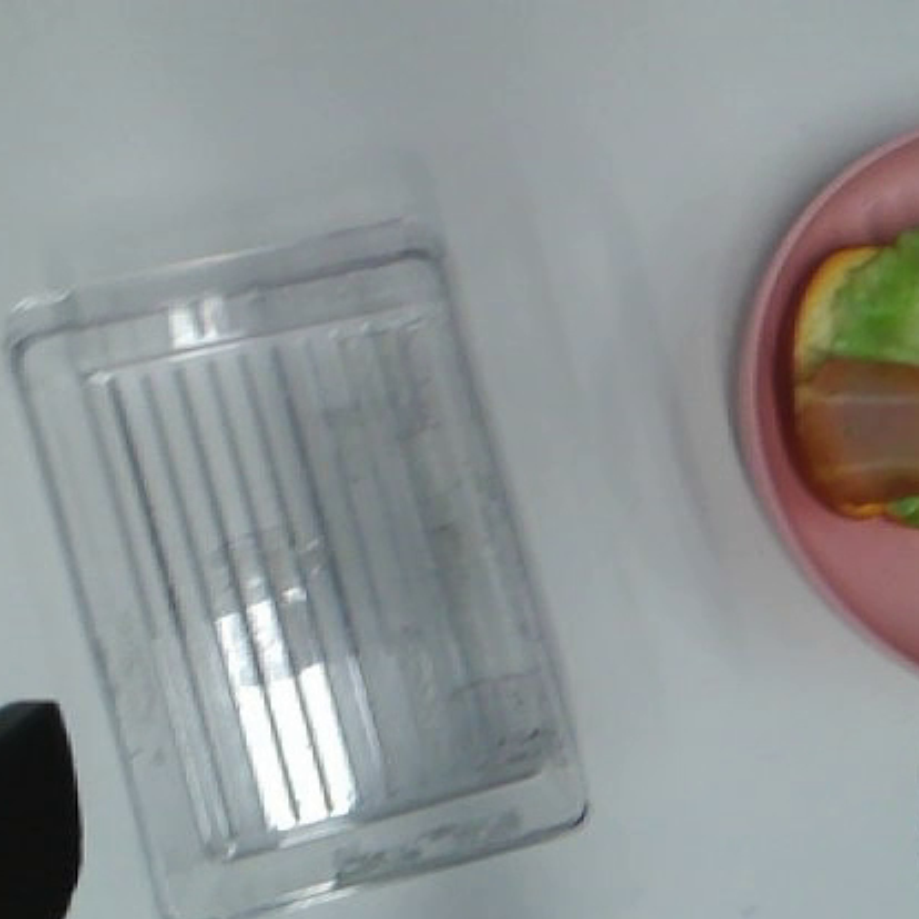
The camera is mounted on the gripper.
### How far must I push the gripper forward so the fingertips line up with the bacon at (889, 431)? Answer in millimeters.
244 mm along the approach axis.

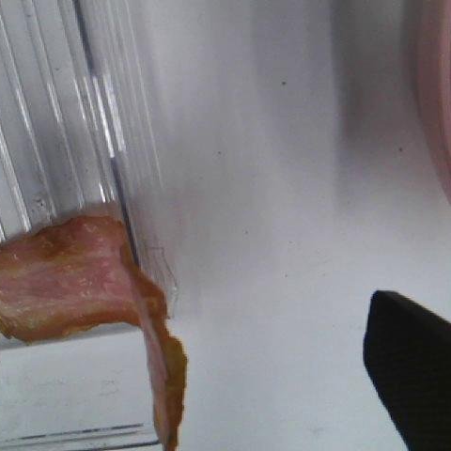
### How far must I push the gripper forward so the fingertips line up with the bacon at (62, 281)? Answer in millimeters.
52 mm along the approach axis.

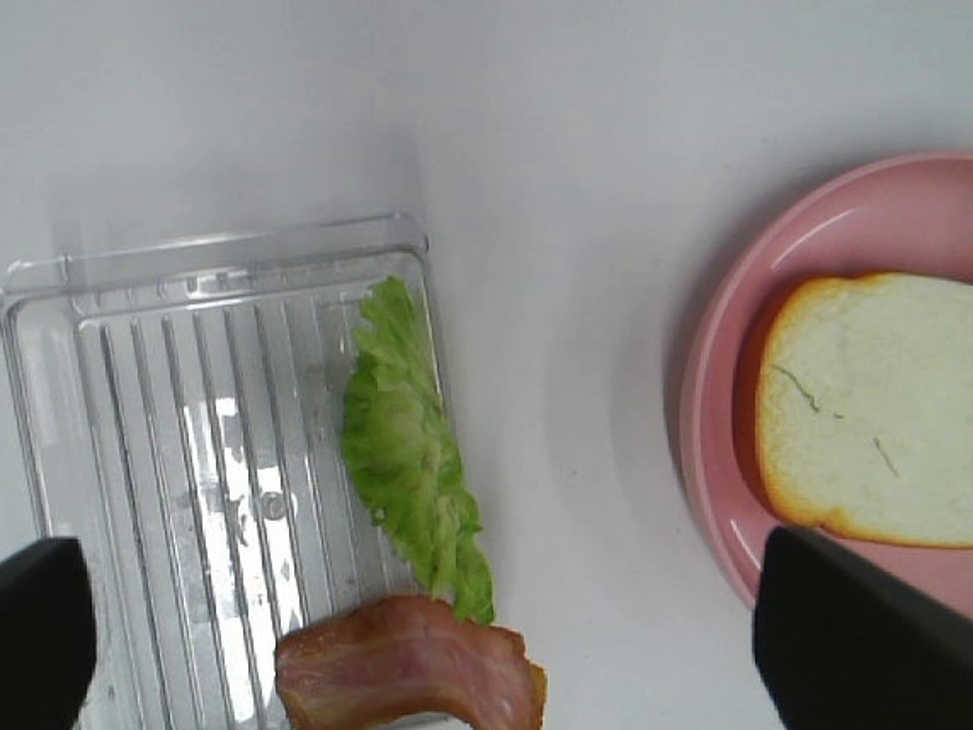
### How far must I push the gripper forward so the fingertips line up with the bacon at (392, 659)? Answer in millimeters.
152 mm along the approach axis.

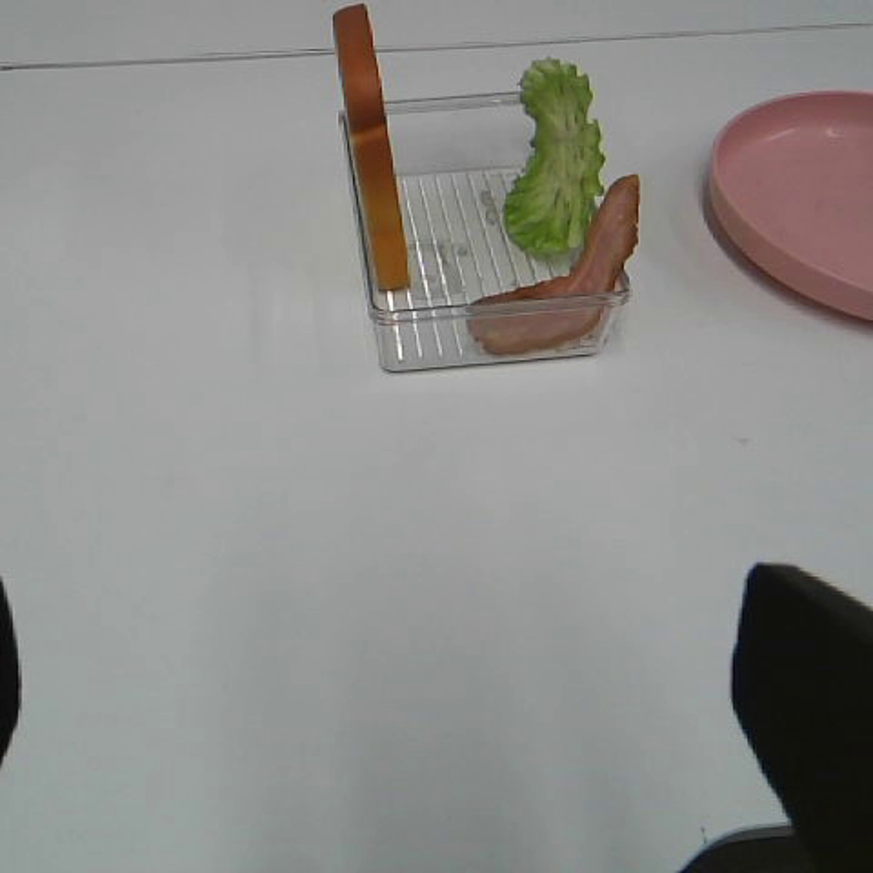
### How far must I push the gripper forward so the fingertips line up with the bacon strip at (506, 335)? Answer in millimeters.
350 mm along the approach axis.

